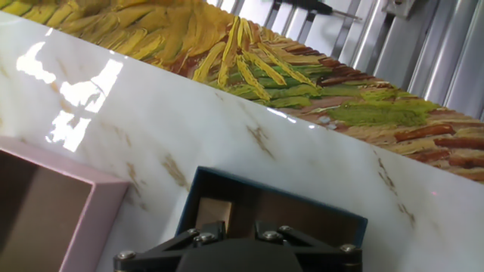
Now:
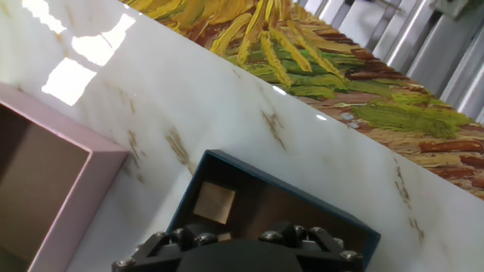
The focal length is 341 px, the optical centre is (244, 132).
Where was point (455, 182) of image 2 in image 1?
[434, 164]
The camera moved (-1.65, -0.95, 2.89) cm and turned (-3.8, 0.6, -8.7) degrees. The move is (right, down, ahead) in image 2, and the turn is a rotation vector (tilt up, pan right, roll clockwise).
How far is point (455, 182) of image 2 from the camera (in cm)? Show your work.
Same point in image 1: (434, 164)
Lens distortion: small
With the camera's turn undone = (434, 164) rotated by (3.8, -0.6, 8.7) degrees = (423, 169)
Parallax in x = 423 - 455 = -32 px
Pixels from centre = 423 - 244 = 179 px
Depth = (focal length * move right - pixels from centre * move ahead) / parallax = (341 * (-1.65) - 179 * 2.89) / (-32) = (-562.65 - 517.31) / (-32) = -1079.96 / (-32) = 33.7 cm
